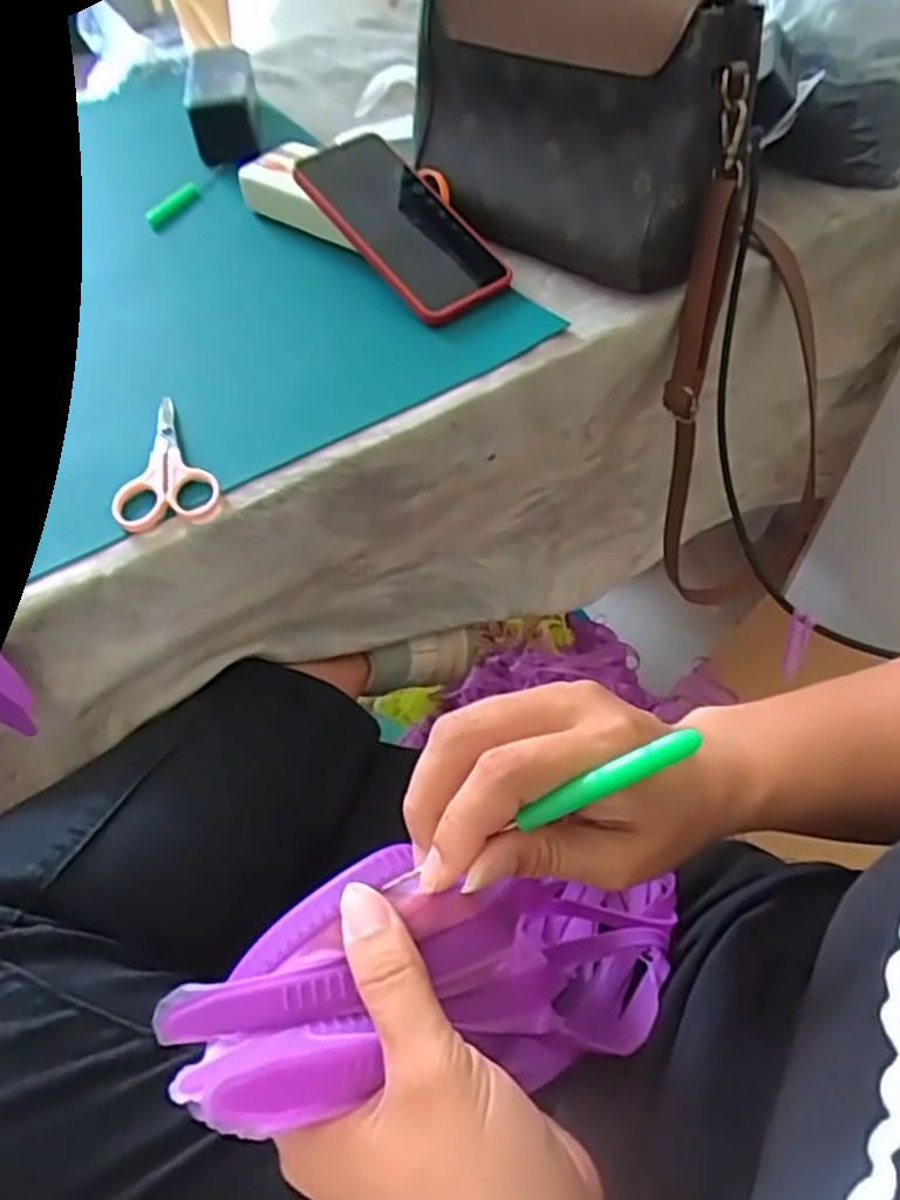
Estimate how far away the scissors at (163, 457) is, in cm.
45.7
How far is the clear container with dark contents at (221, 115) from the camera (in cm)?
68.3
